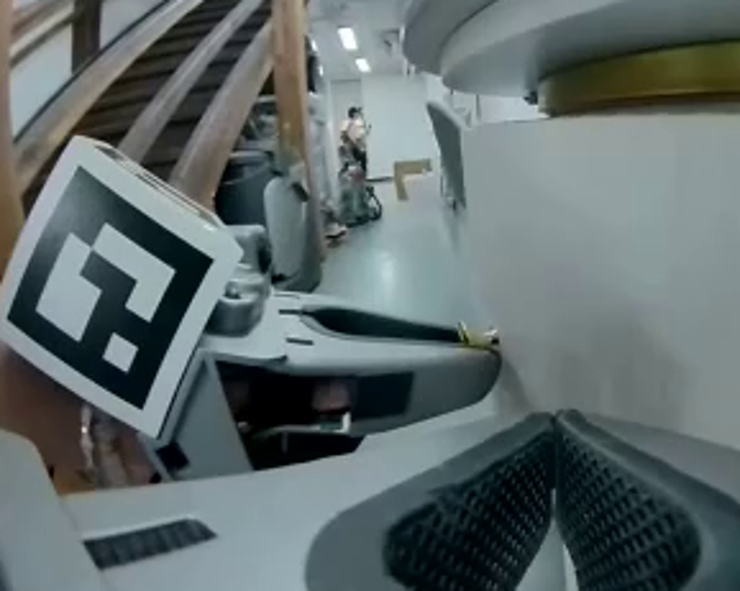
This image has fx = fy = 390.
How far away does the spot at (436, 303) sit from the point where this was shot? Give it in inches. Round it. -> 72 inches
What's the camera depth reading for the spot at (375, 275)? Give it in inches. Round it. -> 93 inches
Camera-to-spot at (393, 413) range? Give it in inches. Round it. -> 7 inches
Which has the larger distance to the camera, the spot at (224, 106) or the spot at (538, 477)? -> The spot at (224, 106)
